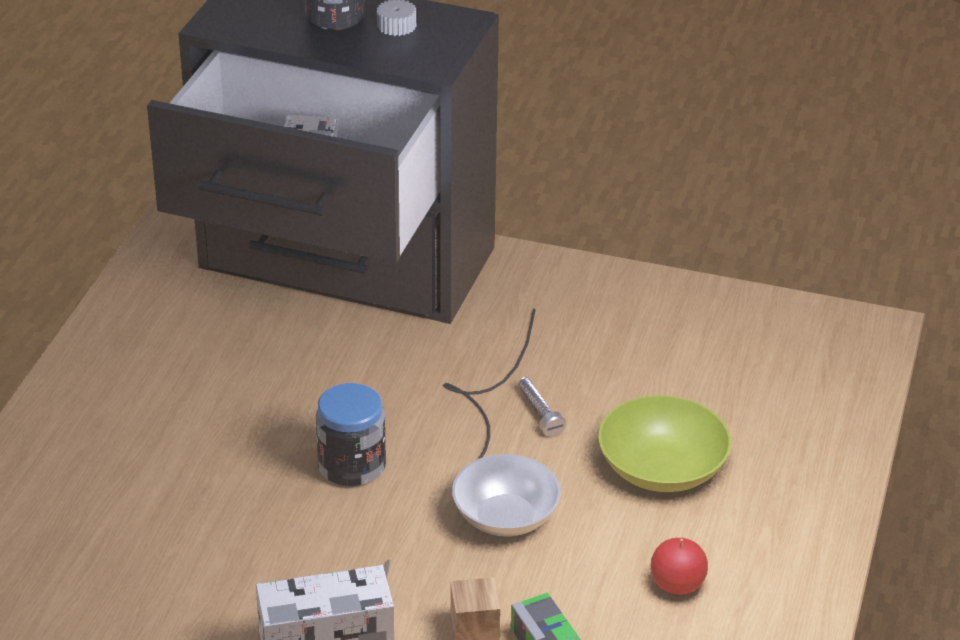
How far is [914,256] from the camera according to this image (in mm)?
3988

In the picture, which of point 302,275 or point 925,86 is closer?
point 302,275

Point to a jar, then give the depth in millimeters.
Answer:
(350, 434), 2443 millimeters

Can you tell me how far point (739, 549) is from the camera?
2.422 metres

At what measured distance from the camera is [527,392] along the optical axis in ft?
8.525

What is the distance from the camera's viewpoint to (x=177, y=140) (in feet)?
8.276

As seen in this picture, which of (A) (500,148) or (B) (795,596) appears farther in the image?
(A) (500,148)

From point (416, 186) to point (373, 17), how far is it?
0.234 metres

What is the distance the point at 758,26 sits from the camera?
15.164 feet

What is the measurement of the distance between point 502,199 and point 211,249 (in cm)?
140.3

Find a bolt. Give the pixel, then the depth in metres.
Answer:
(548, 417), 2.549 metres

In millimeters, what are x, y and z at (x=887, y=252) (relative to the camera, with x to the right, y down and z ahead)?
(746, -124, 3997)

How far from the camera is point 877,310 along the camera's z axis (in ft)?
9.061

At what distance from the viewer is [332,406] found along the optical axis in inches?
96.67

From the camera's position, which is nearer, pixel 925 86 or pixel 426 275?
pixel 426 275

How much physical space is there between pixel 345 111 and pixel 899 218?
67.90 inches

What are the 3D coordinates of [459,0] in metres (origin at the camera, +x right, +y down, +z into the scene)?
(-0.044, -0.687, 4.694)

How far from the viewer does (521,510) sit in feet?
8.075

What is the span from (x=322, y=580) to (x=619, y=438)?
0.438 m
